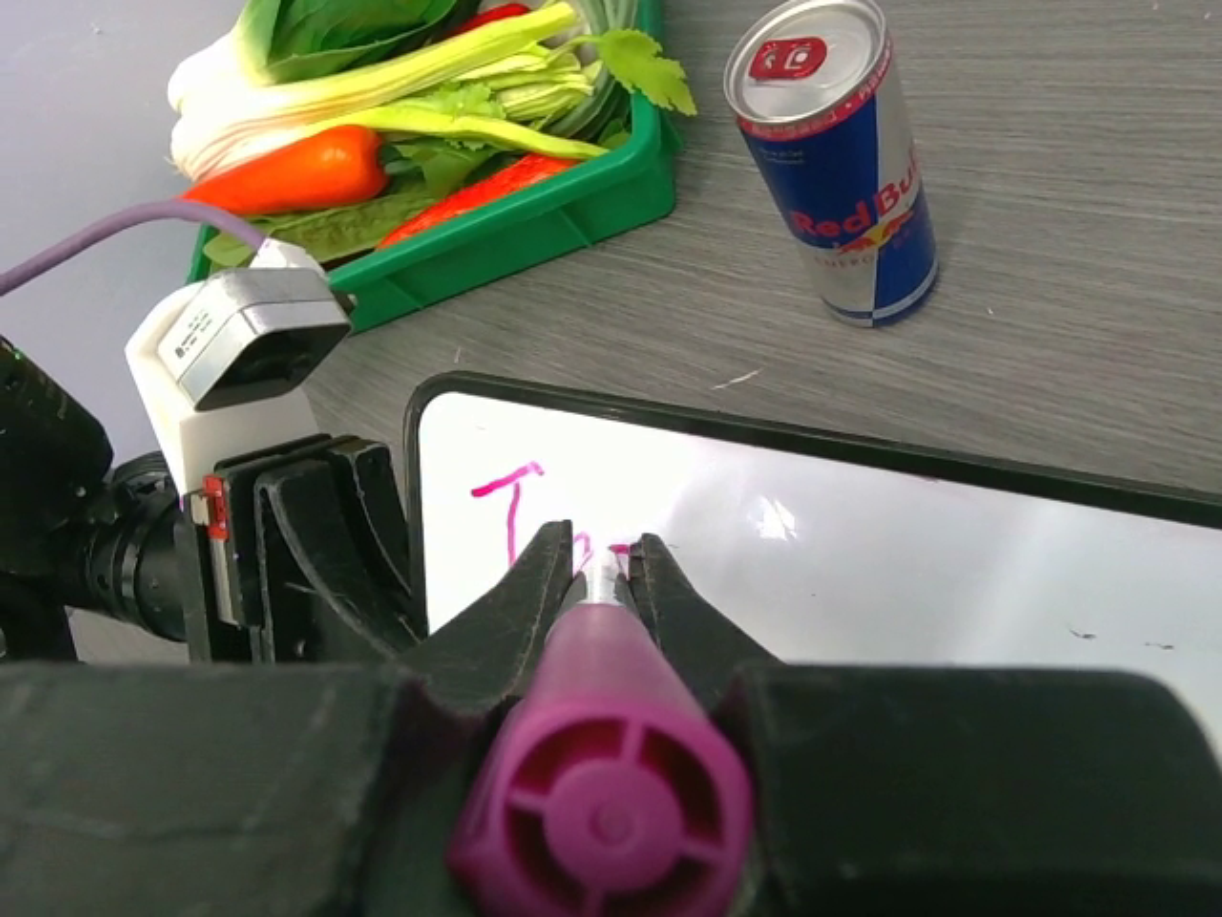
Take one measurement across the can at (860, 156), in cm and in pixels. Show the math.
Actual size ~ 4.9 cm
Endpoints: (764, 179), (913, 144)
Apparent size = sqrt((913 - 764)**2 + (179 - 144)**2) = 153 px
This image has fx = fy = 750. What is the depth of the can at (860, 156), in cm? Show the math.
Distance = focal length * actual size / apparent size = 750 * 4.9 / 153 = 24.0 cm
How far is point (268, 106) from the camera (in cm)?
44.0
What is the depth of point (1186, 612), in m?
0.139
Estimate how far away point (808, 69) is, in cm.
22.5
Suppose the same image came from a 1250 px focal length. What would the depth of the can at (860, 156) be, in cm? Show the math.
Distance = focal length * actual size / apparent size = 1250 * 4.9 / 153 = 40.0 cm
